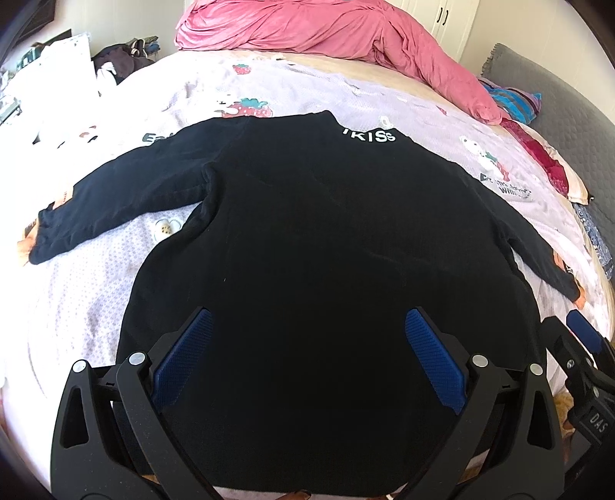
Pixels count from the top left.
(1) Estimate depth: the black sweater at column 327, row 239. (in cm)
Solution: 20.4 centimeters.
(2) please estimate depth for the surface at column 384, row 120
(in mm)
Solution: 393 millimeters.
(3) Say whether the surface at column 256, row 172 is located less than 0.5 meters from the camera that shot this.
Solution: Yep.
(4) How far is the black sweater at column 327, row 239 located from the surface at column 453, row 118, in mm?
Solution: 662 millimeters.
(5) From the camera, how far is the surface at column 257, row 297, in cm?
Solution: 15.8 centimeters.
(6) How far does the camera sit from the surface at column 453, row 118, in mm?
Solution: 540 millimeters.
